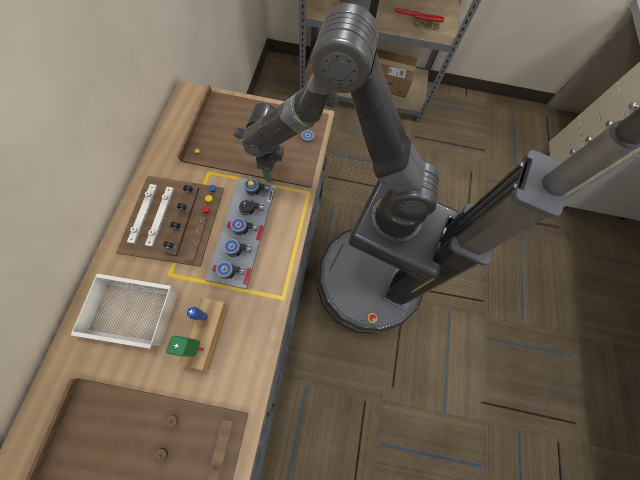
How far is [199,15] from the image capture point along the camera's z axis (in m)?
1.39

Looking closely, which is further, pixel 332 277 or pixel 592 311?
pixel 592 311

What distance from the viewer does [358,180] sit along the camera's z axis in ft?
6.89

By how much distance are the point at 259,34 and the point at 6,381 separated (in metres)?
2.32

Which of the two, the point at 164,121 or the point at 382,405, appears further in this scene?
the point at 382,405

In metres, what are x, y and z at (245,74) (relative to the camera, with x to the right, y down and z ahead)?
(-0.497, -1.103, 2.097)

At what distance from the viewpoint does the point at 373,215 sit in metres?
1.02

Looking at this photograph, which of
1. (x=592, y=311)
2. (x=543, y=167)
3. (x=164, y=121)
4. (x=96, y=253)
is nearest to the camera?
(x=543, y=167)

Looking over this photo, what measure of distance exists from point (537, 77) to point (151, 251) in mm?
2725

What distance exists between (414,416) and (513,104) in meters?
2.33

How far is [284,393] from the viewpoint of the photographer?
5.317 feet

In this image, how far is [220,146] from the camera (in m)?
1.20

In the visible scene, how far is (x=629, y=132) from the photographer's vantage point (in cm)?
47.5

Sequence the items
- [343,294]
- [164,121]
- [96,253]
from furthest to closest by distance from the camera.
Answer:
1. [343,294]
2. [164,121]
3. [96,253]

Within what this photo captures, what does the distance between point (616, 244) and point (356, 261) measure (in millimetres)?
1775

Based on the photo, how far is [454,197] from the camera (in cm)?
209.3

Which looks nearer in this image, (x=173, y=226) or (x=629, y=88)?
(x=173, y=226)

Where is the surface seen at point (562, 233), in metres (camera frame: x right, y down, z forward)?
(1.573, -0.042, 2.041)

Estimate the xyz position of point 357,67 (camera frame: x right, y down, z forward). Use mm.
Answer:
(60, -277, 505)

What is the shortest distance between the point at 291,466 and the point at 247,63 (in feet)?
7.74

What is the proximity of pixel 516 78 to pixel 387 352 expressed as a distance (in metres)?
2.17

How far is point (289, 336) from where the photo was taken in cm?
165.5

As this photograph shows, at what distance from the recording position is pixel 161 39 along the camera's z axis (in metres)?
1.17
